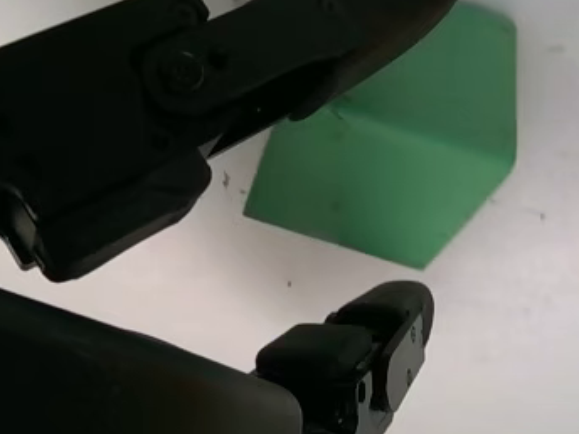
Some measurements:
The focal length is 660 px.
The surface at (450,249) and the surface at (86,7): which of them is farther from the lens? surface at (450,249)
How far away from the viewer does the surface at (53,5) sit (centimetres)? 18.3
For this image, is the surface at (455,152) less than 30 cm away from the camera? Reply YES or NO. YES
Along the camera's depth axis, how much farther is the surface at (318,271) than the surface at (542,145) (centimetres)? 7.7
